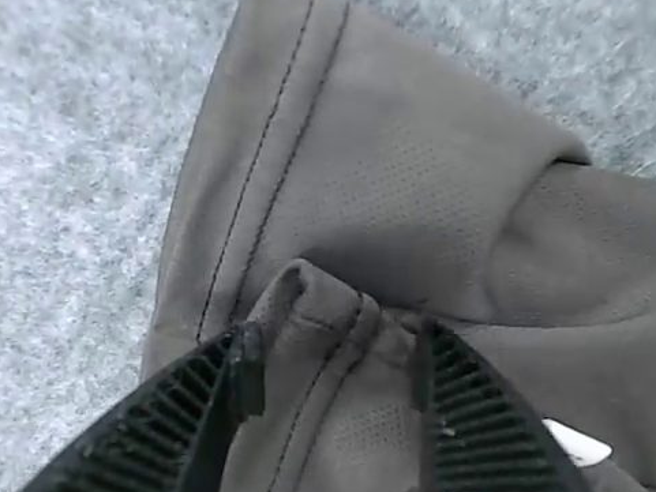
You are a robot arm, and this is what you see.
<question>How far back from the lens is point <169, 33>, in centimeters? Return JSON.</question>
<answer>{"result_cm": 12.5}</answer>
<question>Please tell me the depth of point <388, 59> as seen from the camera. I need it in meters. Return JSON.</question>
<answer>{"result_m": 0.121}</answer>
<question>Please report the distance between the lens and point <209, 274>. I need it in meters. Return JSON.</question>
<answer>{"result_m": 0.133}</answer>
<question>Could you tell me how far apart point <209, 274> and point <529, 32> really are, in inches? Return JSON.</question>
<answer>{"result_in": 3.3}</answer>
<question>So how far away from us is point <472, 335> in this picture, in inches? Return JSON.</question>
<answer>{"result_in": 5.6}</answer>
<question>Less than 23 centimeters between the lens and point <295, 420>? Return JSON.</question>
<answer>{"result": true}</answer>
